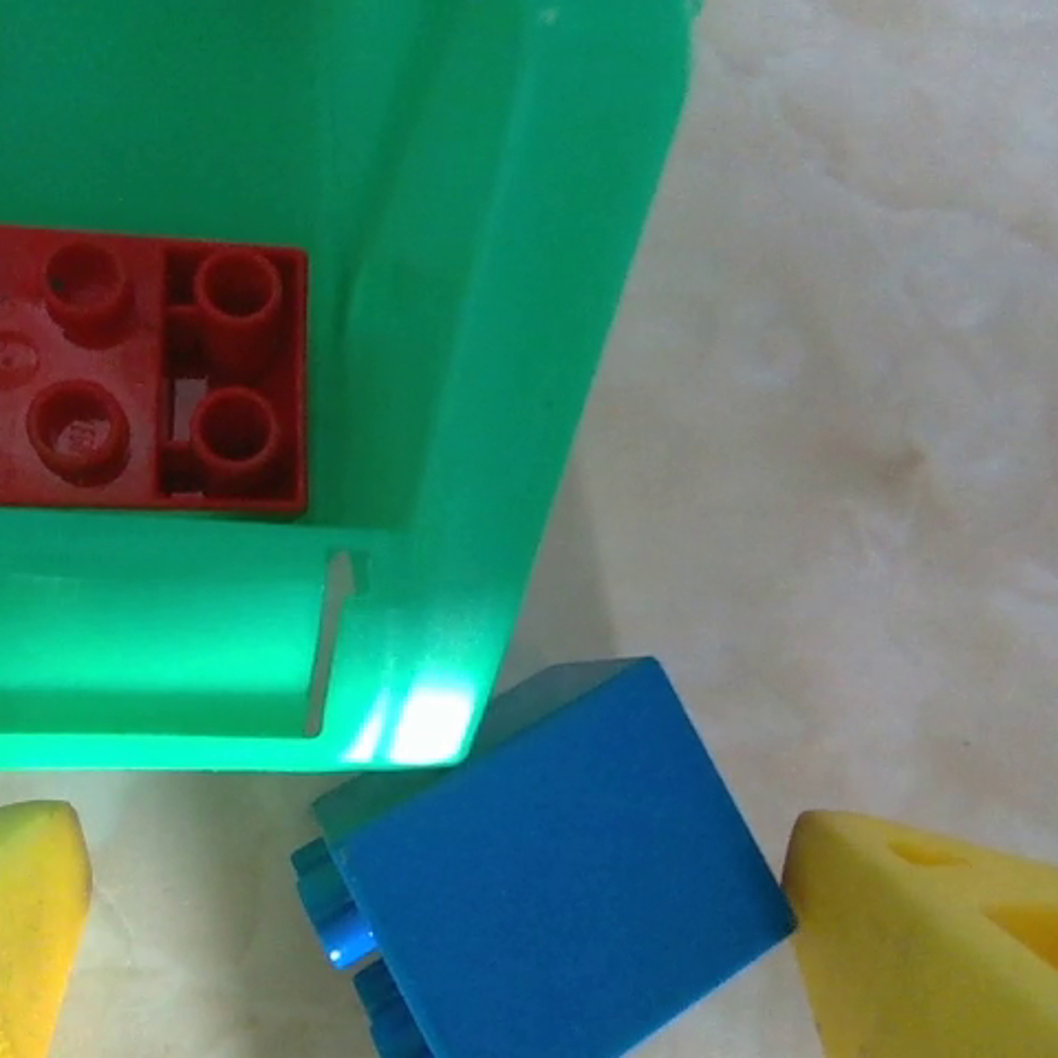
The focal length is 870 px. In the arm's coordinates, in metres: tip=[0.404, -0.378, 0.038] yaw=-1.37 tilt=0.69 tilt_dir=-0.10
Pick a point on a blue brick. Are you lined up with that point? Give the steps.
Blue brick: at (543, 871)
Where the gripper would land if it went straight down: (435, 852)
Gap right in the image ≈ 0.008 m
Gap up in the image ≈ -0.001 m
Image right, in the arm's axes = (cos(yaw), sin(yaw)) = (cos(-1.37), sin(-1.37)) = (0.199, -0.980)
Image up, in the arm's axes = (-sin(yaw), cos(yaw)) = (0.980, 0.199)
Move = gap right · image right + gap up · image up = 0.008 · (0.199, -0.980) + (-0.001) · (0.980, 0.199) = (0.001, -0.008) m
New position = tip + move = (0.404, -0.378) + (0.001, -0.008) = (0.405, -0.386) m
Distance to move = √(0.001² + (-0.008)²) = 0.008 m
Lined up (within 0.02 m)? 0.008 < 0.02, so yes
